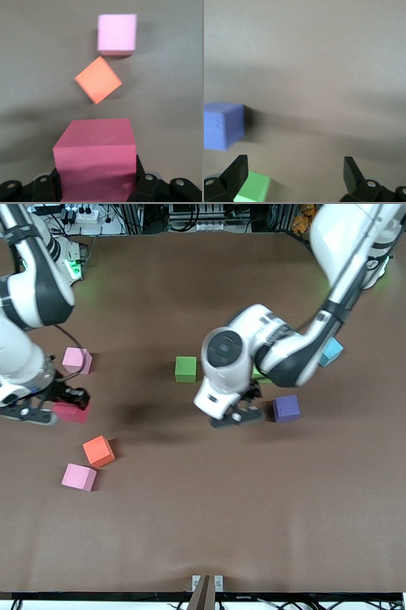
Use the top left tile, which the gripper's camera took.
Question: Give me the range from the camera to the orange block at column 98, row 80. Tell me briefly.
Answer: It's roughly 0.289 m from the lens.

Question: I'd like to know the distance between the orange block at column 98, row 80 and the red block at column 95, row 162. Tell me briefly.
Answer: I'd say 0.192 m.

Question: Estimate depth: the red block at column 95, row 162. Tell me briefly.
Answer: Close to 0.114 m.

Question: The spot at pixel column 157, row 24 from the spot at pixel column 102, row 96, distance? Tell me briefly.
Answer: Best guess: 0.185 m.

